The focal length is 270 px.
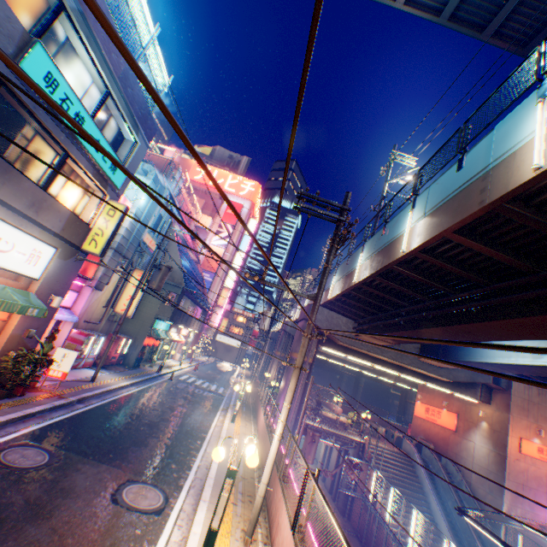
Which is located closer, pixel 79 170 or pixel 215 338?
pixel 79 170

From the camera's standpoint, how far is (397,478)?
21.6m

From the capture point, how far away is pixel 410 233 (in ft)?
34.4

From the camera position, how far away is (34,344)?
424 inches

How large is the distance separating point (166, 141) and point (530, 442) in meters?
84.1

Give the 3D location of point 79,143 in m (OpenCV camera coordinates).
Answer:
(-6.83, -4.58, 9.61)

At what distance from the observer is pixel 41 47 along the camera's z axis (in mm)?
7348

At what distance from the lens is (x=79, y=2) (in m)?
8.02

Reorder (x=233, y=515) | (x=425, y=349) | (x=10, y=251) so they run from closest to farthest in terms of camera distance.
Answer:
(x=233, y=515), (x=10, y=251), (x=425, y=349)

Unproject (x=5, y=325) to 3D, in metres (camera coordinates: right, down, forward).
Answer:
(-9.35, 1.80, 9.55)

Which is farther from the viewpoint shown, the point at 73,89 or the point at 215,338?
the point at 215,338

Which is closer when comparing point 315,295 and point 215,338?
point 315,295

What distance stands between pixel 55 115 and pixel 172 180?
28145mm

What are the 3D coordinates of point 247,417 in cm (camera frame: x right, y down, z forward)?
(-173, 959, 1820)

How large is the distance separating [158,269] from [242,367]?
47.4 m

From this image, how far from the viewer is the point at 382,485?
19.5 metres

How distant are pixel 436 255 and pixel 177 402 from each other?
16.3 m

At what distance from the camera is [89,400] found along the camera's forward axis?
12305mm

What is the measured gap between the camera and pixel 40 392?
10.8 metres

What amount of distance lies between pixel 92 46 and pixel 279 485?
14684 millimetres

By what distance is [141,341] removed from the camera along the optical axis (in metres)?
22.0

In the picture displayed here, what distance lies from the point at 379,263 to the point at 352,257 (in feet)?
16.1

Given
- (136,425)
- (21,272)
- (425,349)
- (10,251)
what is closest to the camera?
(10,251)
